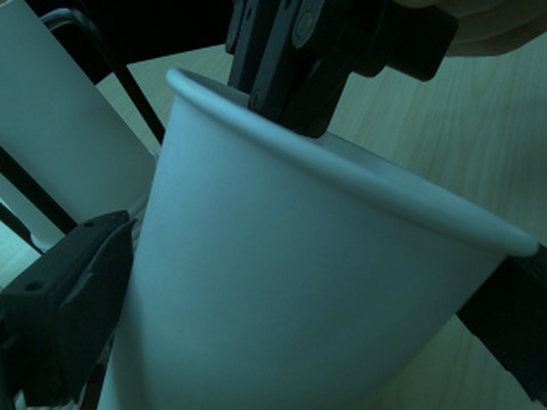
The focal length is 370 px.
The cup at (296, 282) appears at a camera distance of 5.5 centimeters.
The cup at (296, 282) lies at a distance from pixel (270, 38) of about 6.7 centimeters.
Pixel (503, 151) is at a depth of 20.4 centimeters.
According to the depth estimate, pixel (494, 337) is 7.4 centimeters from the camera.
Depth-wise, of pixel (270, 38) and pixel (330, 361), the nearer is pixel (330, 361).
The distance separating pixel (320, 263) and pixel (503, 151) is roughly 19.3 centimeters.
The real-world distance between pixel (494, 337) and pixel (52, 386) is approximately 8.1 centimeters.
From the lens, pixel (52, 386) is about 5.9 centimeters away.
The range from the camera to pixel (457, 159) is 21.0 centimeters.
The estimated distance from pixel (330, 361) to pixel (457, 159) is 18.3 centimeters.
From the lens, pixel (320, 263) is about 5.3 centimeters away.
